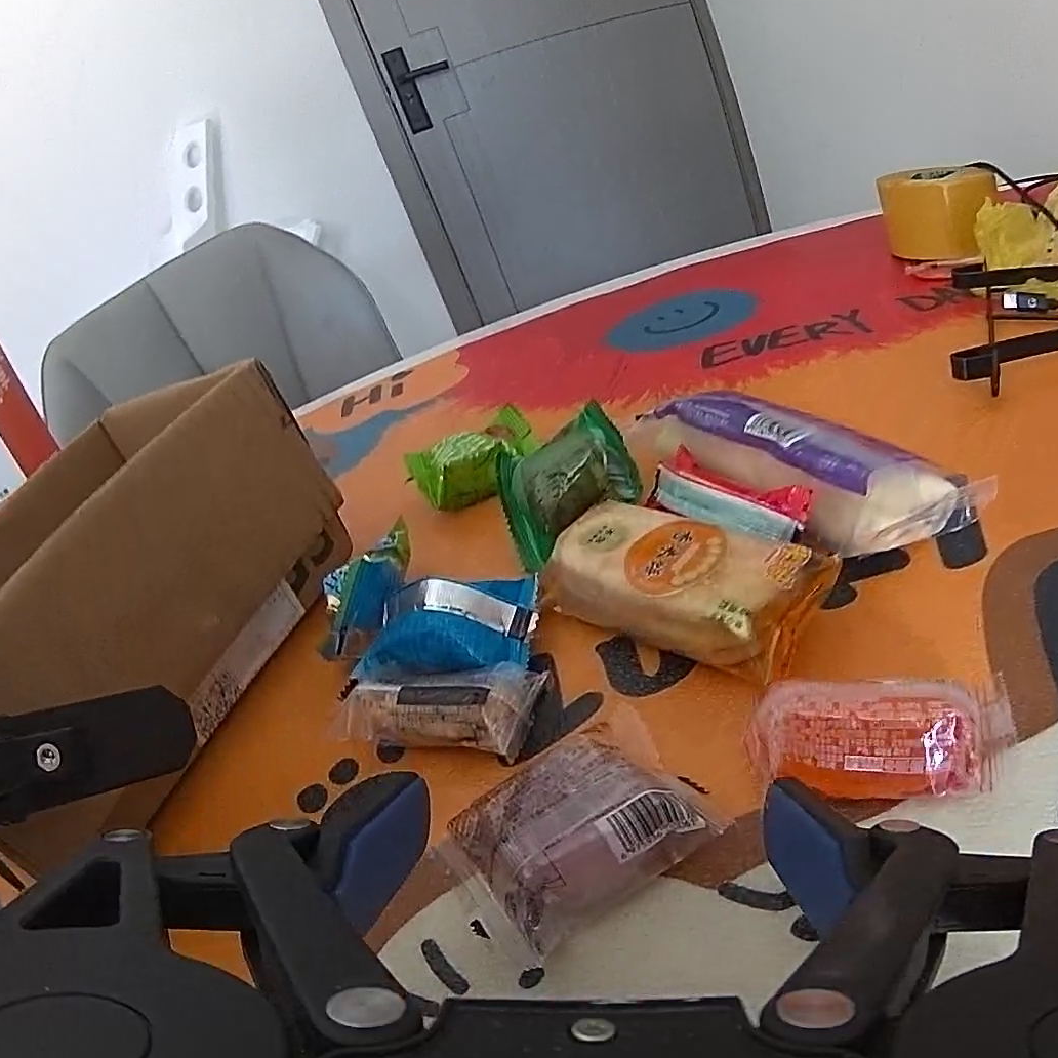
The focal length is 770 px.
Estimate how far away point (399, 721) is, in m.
0.22
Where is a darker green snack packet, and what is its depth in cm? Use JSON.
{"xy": [584, 465], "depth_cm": 27.3}
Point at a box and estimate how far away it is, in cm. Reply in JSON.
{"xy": [180, 535], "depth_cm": 24.1}
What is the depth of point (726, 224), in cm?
184.7
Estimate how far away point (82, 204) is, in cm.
146.0
